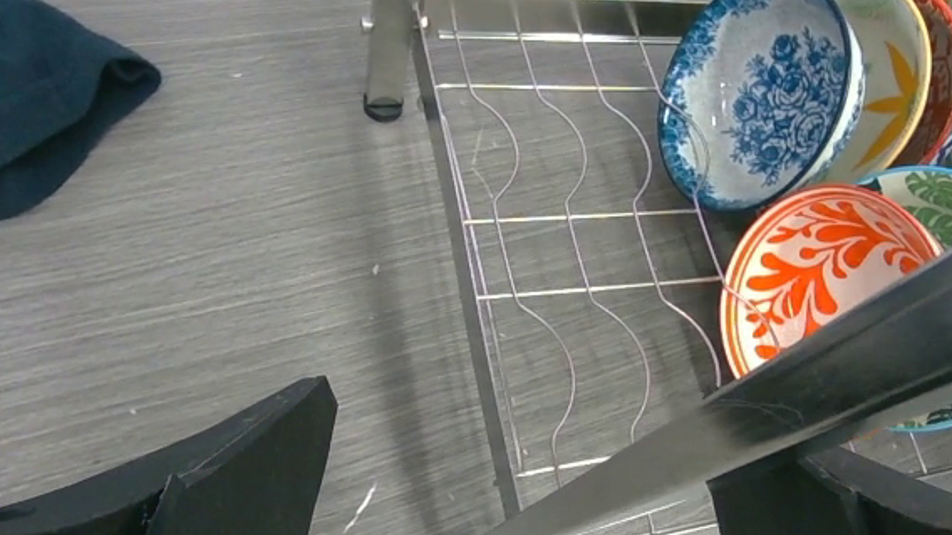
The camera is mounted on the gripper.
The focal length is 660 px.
Relative to my fingertips, how far to the side is the blue floral bowl at [765, 76]?
Answer: right: 13.6 cm
Relative to the gripper, how far over to the left or right is the orange-patterned bowl at [832, 244]?
Answer: right: 15.5 cm
Report fingertip-to-yellow-and-orange patterned bowl at [887, 24] range.
Answer: 30.7 cm
Along the gripper's pointing direction, how far is the fingertip plane from the orange-patterned bowl at [832, 244]?
Answer: 15.6 cm
